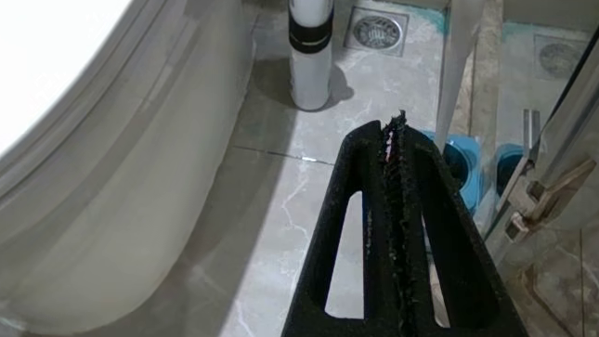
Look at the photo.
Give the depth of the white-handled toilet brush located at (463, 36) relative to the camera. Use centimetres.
About 52.2 centimetres.
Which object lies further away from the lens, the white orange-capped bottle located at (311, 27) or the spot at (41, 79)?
The white orange-capped bottle located at (311, 27).
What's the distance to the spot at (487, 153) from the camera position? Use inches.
About 23.9 inches.
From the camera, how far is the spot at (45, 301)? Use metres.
About 0.635 metres.
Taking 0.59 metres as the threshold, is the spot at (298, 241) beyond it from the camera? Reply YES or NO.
YES.
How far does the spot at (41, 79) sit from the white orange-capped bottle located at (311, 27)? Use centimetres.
About 44.0 centimetres.
